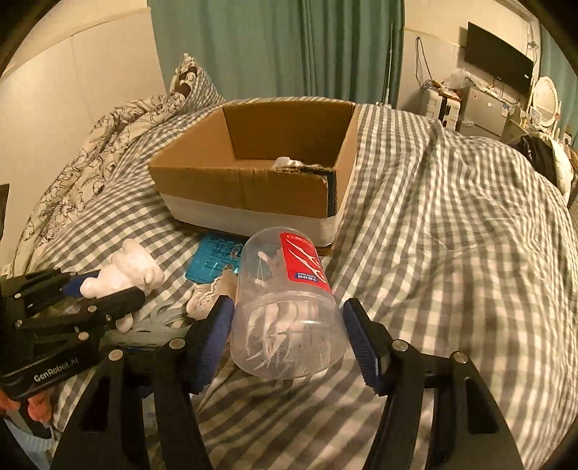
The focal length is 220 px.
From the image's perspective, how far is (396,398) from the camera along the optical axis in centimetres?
4.7

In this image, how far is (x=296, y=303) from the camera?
0.316 feet

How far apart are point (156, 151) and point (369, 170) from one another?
1.350ft

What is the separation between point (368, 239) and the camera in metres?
0.219

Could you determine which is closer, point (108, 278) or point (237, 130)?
point (108, 278)

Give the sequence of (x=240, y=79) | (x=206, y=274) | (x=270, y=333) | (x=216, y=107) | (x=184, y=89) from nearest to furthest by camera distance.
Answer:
(x=270, y=333), (x=206, y=274), (x=184, y=89), (x=216, y=107), (x=240, y=79)

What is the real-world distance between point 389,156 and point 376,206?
149mm

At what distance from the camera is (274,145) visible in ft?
1.149

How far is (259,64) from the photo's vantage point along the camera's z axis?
1.123 meters

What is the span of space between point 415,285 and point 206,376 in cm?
18.6

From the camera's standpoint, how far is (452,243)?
20.1 centimetres

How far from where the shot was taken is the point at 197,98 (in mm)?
537

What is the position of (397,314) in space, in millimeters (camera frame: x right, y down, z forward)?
(84, 55, 151)

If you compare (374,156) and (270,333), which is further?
(374,156)

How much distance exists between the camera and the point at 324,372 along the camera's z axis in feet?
0.486

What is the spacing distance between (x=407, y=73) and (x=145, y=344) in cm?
232.6

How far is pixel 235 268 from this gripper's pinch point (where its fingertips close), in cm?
12.7

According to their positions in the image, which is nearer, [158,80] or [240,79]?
[158,80]

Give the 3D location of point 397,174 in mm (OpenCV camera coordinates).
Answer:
(157, -99, 282)

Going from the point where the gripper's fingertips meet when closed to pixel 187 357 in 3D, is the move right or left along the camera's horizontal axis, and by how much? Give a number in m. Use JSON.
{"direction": "left", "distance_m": 0.037}

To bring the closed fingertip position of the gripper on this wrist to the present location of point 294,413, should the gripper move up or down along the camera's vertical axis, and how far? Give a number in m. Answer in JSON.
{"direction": "down", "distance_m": 0.076}

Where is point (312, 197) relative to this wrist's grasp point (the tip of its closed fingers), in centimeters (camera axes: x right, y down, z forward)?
(1.9, -7.3, 5.0)

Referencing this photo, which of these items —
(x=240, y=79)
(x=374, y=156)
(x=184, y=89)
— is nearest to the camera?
(x=374, y=156)

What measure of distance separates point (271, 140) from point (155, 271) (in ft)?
0.928

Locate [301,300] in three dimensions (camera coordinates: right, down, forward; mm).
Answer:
(6, 26, 97)

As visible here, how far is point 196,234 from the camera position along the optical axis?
0.283 m

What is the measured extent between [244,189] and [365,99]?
221.4cm
